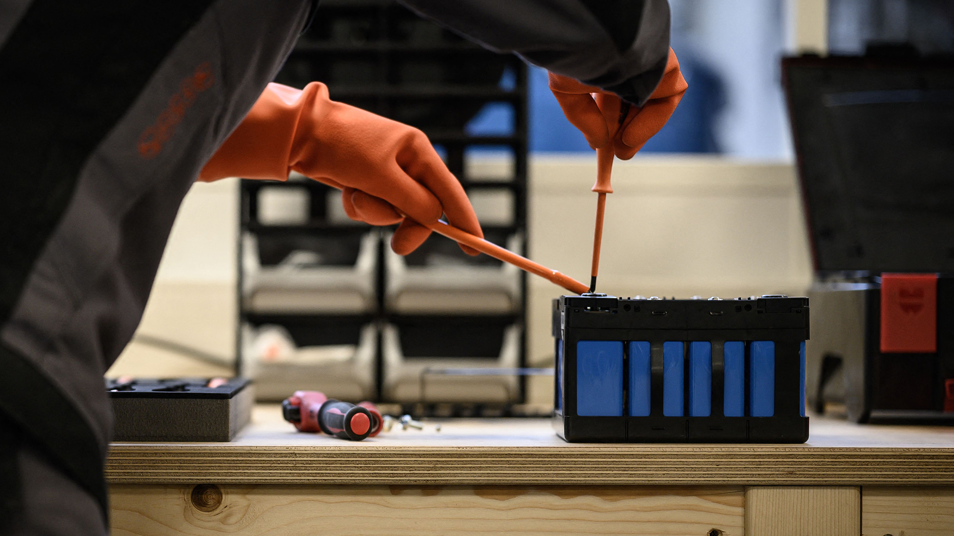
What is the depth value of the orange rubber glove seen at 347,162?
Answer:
Approx. 0.670 metres
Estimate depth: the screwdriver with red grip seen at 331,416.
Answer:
Approx. 0.717 metres
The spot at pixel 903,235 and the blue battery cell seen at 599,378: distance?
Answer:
Approx. 0.504 metres
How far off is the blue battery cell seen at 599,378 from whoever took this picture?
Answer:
Approx. 0.690 metres
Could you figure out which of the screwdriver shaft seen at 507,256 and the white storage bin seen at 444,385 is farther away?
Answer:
The white storage bin
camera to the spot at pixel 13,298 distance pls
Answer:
Approx. 0.433 metres
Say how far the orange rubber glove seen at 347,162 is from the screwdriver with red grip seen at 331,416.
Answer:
Approx. 0.209 metres
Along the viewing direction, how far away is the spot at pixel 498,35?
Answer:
Approx. 0.516 metres
